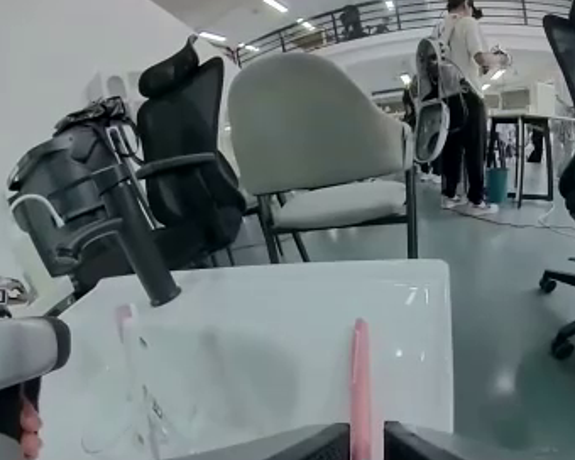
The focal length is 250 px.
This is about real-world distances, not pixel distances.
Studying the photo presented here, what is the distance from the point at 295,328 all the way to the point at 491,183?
2.15m

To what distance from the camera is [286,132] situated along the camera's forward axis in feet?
1.82

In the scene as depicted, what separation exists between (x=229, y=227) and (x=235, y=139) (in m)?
0.34

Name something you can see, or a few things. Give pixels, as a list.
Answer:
- pink toothbrush (357, 371)

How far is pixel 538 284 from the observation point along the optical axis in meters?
0.67

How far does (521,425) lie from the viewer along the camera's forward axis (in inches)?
11.48

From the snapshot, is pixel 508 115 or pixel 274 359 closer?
pixel 274 359

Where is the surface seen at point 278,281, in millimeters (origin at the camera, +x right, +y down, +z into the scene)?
(-11, 53, 272)

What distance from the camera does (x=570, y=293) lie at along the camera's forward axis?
1.832 feet

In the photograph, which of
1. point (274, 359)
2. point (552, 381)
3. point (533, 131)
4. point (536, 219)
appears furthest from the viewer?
point (533, 131)

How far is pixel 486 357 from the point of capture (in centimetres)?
50.6

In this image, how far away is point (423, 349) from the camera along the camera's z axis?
0.445 feet

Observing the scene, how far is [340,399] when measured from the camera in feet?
0.42

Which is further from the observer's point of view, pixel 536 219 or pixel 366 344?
pixel 536 219

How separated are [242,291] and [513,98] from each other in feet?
7.77

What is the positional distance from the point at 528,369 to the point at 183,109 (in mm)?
1421

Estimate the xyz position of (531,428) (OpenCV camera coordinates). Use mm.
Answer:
(510, 411, 271)

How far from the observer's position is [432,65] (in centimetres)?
137.3
